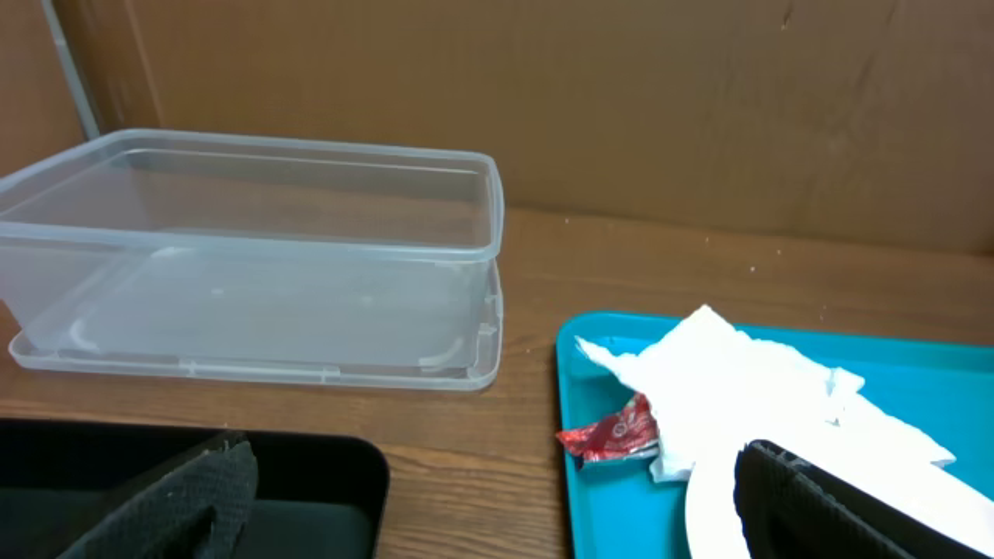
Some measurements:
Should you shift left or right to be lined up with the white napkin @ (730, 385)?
right
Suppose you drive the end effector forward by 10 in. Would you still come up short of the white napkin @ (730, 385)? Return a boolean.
false
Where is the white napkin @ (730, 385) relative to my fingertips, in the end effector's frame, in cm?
15.3 cm right / 13.7 cm down / 19.8 cm forward
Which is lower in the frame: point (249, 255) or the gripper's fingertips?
the gripper's fingertips
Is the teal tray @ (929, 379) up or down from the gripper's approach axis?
down
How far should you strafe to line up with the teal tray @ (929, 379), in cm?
33.4 cm right
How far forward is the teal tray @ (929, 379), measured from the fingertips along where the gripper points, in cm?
24.4 cm
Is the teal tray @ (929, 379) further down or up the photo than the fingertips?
up
